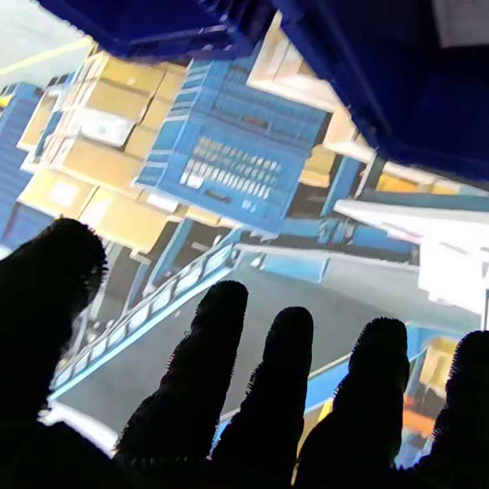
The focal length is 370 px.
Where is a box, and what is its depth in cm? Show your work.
Location: (56, 192)
Opposite edges: (48, 213), (64, 174)
Apparent size = sqrt((64 - 48)^2 + (213 - 174)^2) = 42 px
Physical size: about 5.5 cm
Depth = focal length * physical size / apparent size = 370 * 5.5 / 42 = 48.5 cm
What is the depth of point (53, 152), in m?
0.486
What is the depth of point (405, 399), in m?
0.393
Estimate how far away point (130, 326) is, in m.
0.433
